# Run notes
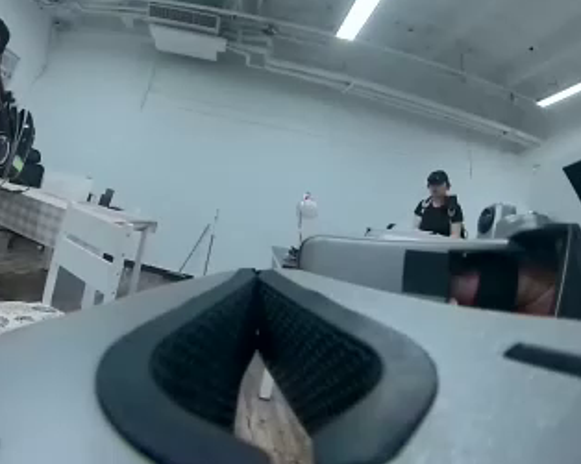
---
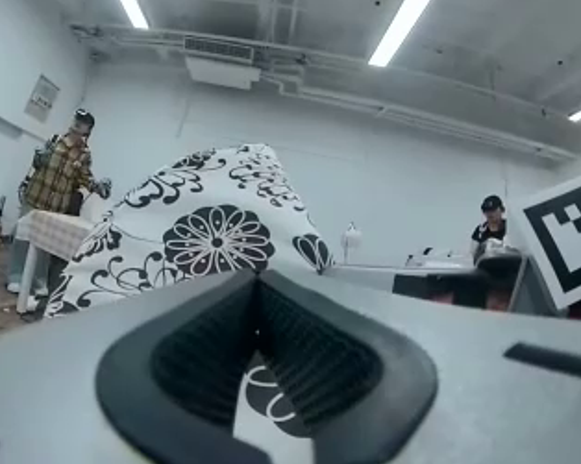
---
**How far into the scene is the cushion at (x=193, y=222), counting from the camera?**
0.9 ft

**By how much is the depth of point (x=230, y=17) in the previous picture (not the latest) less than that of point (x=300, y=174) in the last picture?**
3.5 ft

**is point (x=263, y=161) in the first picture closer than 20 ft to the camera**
yes

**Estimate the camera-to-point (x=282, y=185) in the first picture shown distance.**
11.8 ft

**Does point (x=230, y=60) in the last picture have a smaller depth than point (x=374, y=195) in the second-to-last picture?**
yes

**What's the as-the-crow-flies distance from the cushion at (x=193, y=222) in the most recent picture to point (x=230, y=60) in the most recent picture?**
10.9 ft

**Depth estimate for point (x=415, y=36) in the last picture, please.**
9.6 ft

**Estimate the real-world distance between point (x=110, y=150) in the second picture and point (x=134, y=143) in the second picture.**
1.3 ft

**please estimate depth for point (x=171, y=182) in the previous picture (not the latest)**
10.8 ft

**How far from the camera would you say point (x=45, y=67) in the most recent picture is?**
7.6 ft

